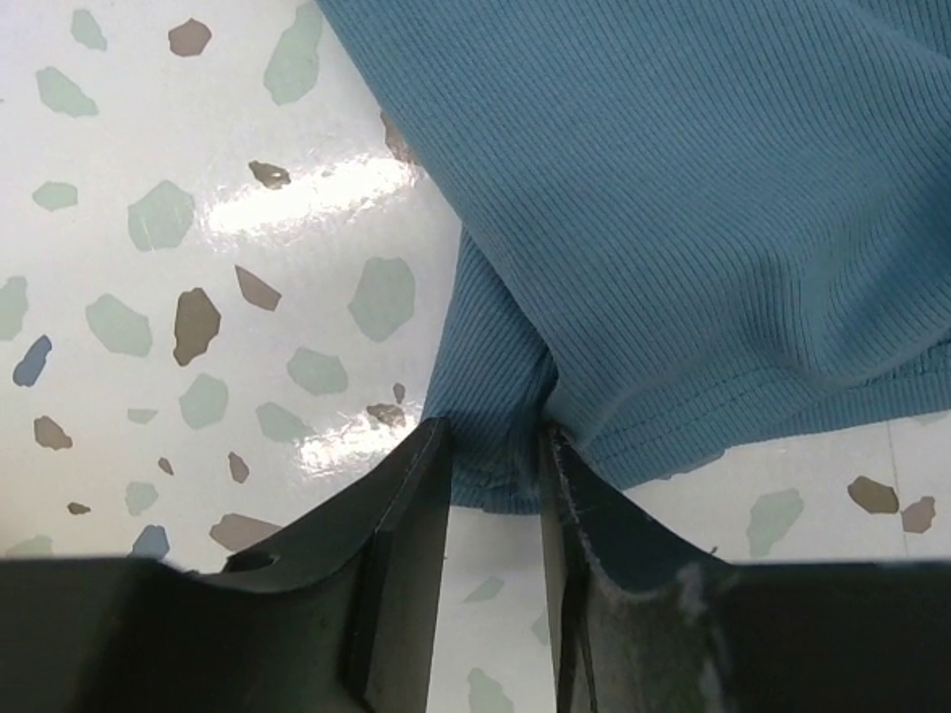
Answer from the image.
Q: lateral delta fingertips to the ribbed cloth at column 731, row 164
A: 50 mm to the right
